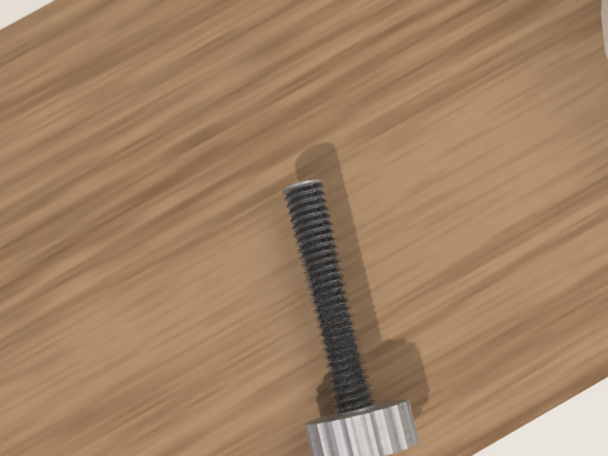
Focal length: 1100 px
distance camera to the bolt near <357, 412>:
38.4cm
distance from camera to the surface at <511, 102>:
42.2cm
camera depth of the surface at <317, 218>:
39.2cm
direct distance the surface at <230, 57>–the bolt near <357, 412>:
14.4cm
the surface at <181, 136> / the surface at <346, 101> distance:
6.4cm
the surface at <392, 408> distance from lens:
37.7cm
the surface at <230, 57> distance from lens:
42.3cm
